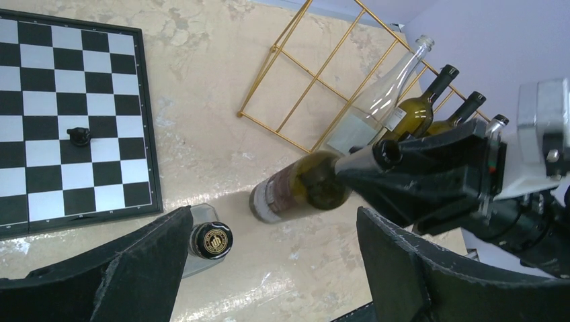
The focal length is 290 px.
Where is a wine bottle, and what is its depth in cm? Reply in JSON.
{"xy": [302, 190], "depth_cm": 32.5}
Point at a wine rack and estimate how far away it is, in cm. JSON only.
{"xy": [275, 50], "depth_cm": 64.1}
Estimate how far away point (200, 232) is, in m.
0.215
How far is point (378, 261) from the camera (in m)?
0.117
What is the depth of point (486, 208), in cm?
20.2
